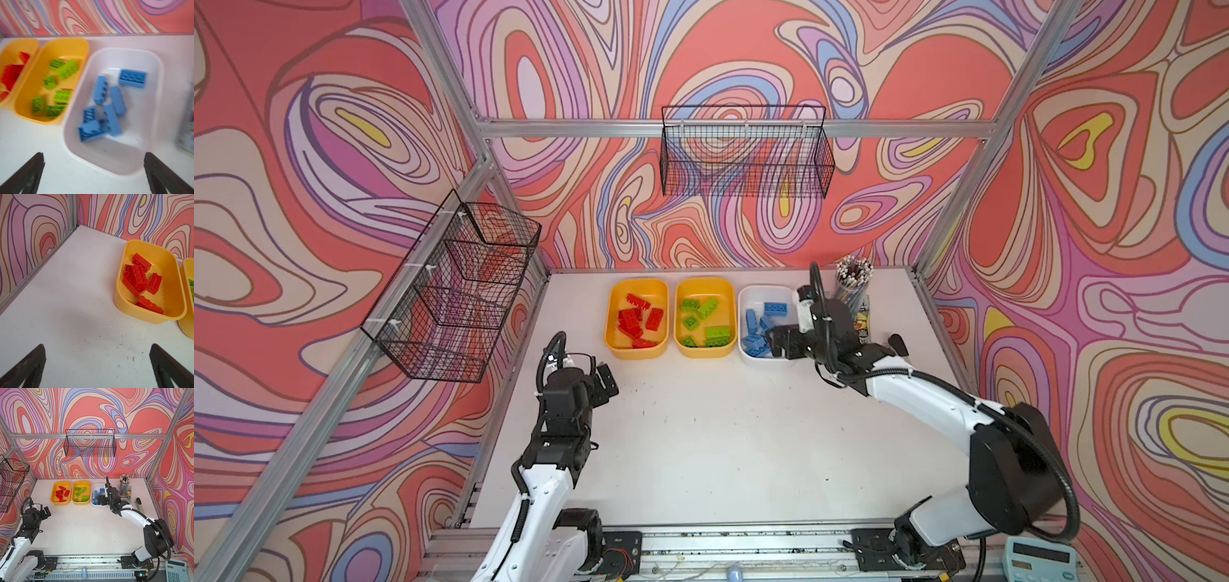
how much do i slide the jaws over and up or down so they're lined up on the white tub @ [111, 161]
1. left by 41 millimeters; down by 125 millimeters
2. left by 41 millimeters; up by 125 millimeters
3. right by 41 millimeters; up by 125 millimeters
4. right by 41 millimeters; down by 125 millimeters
4
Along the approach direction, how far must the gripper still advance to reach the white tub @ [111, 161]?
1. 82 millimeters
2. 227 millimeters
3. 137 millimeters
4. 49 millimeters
1
